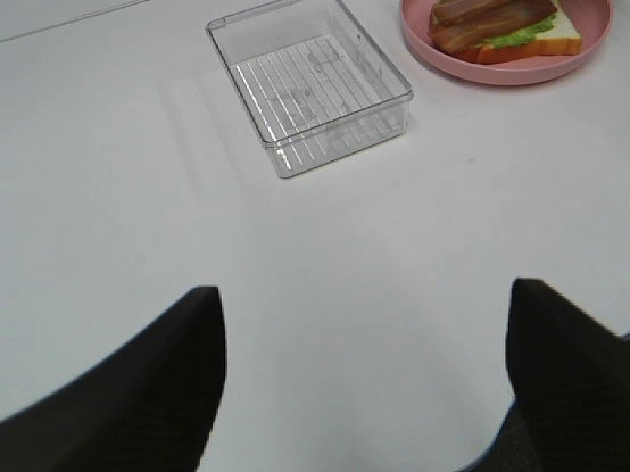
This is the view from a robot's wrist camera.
**remaining fingertip advance to the tray at pixel column 324, row 96, in mm? A rough figure will do. Tell me briefly.**
That'd be 432 mm.

**distance left right from fingers to the tray at pixel column 324, row 96, in mm? A rough figure will do. Tell me briefly.**
Something like 30 mm to the left.

